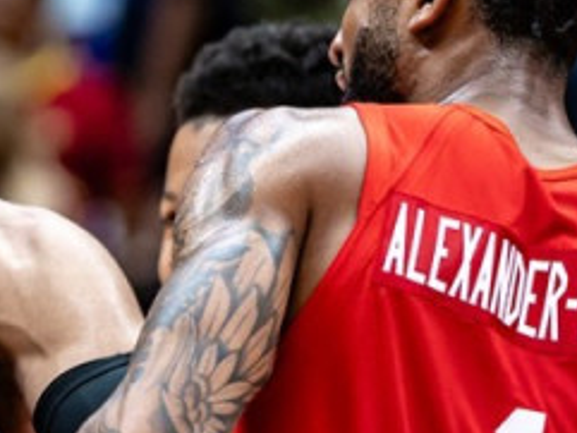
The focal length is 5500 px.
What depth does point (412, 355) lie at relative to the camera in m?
6.83

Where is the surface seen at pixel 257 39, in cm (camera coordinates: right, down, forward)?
(-6, -32, 990)

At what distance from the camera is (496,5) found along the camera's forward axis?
732cm

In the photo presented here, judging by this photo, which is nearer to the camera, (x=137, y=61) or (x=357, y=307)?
(x=357, y=307)

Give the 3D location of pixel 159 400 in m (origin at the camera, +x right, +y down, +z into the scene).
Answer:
(-0.16, 0.22, 6.69)

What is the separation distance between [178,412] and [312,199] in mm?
333

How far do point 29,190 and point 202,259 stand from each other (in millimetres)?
11982

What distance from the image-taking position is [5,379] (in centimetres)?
840

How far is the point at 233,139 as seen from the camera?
276 inches

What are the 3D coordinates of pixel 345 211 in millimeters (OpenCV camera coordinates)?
(71, -6, 6834)

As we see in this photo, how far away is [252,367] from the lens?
22.2 feet

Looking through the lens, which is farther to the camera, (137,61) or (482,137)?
(137,61)

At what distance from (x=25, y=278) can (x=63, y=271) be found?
0.06m

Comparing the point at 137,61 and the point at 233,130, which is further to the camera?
the point at 137,61

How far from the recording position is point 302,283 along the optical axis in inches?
270

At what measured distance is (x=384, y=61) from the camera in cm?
743

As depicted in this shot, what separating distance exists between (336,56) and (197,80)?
7.64ft

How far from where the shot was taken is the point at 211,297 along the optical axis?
672 cm

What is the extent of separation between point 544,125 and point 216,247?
70 centimetres

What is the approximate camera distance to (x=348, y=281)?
268 inches

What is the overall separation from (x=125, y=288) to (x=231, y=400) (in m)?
1.52
